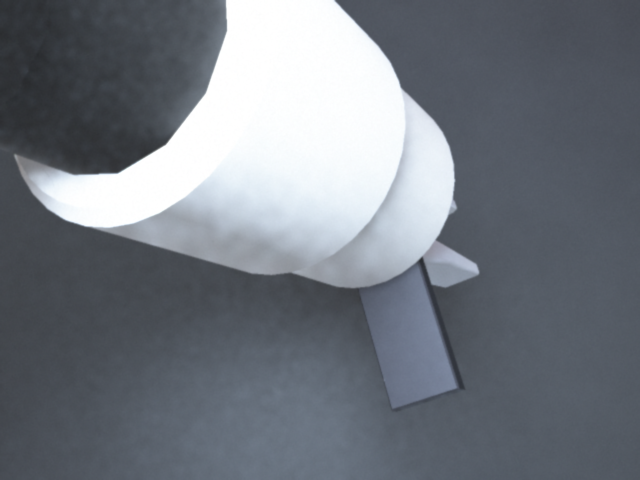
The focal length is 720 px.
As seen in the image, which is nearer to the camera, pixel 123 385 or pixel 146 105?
pixel 146 105

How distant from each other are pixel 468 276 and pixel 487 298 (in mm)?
151

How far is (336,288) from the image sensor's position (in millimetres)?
426

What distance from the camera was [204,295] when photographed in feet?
1.39

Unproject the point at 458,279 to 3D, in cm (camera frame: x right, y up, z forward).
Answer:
(5.4, -1.5, 28.1)

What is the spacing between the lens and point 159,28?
10.9cm

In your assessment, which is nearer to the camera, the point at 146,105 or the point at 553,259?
the point at 146,105

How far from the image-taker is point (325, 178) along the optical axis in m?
0.14

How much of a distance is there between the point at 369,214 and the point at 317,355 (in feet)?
0.86

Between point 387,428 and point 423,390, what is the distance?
215 millimetres

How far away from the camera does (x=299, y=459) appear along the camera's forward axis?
0.40m

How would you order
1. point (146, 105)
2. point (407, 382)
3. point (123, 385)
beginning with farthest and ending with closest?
point (123, 385) → point (407, 382) → point (146, 105)

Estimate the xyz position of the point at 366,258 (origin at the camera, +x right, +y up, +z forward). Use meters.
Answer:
(0.012, -0.005, 0.188)

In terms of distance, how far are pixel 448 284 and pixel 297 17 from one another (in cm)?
17.7

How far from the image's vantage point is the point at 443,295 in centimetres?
42.5

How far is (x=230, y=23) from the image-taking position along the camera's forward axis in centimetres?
12.2

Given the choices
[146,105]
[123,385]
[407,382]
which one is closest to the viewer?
[146,105]

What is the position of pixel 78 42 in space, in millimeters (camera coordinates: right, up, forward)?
(-33, 27, 100)

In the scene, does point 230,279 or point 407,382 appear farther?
point 230,279

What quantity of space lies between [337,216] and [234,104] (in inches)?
1.77

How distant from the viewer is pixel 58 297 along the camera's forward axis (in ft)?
1.39

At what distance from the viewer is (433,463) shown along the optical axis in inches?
15.80

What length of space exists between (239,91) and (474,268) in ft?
0.59
